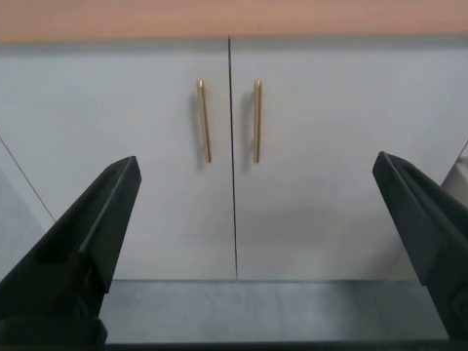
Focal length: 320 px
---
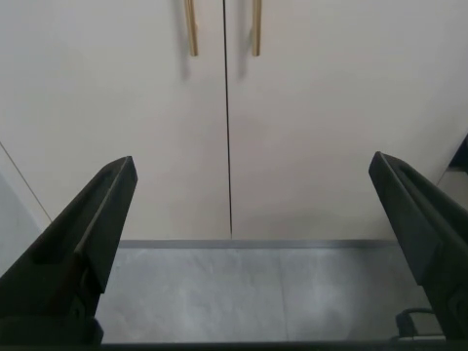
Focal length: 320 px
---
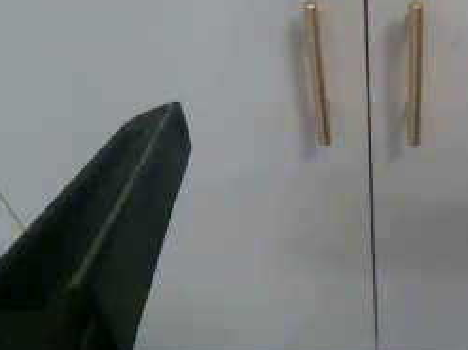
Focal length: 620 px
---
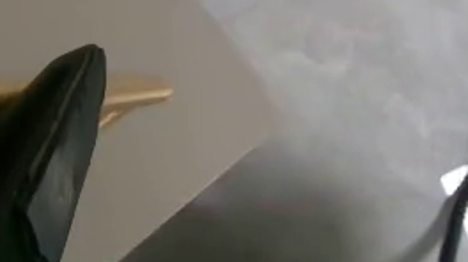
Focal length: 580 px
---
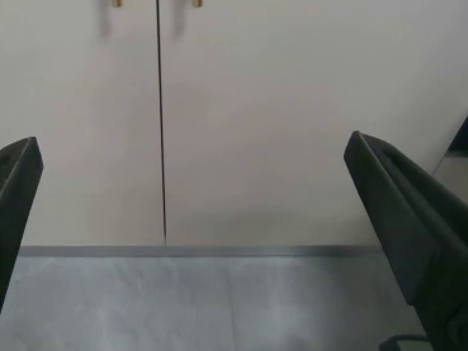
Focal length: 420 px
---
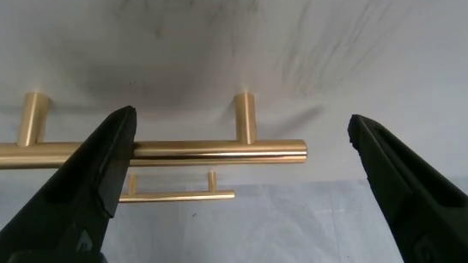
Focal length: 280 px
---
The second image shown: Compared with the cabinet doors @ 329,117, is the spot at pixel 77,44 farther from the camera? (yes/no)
no

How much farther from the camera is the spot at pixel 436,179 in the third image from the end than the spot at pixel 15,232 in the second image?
154 millimetres

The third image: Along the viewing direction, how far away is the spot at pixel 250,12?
approx. 460 millimetres

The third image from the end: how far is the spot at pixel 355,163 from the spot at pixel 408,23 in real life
approx. 195 millimetres

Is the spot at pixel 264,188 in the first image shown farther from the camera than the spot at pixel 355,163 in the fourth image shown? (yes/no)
no

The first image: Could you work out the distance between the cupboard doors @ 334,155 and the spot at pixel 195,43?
approx. 282 millimetres

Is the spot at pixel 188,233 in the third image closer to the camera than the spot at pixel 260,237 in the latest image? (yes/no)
no

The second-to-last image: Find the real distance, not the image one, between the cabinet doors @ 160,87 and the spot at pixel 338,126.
approx. 231 millimetres

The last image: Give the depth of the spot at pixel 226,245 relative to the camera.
approx. 466 millimetres

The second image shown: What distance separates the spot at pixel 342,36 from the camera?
approx. 396 millimetres

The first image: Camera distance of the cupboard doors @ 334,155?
approx. 523 millimetres

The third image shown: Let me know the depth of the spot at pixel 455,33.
approx. 439 millimetres

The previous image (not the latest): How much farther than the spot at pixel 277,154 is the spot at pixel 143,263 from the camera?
approx. 194 millimetres

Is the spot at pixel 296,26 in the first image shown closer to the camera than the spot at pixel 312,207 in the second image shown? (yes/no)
yes

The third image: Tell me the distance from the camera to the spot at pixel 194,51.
approx. 496 millimetres

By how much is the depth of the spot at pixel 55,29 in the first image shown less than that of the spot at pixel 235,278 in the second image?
354 millimetres

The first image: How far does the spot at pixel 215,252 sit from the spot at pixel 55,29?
approx. 513 millimetres

